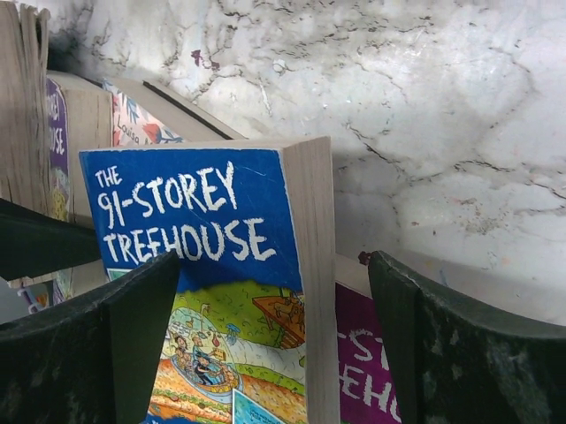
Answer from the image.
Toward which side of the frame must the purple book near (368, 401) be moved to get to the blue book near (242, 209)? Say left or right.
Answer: left
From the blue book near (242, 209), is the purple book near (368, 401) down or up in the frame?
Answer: down
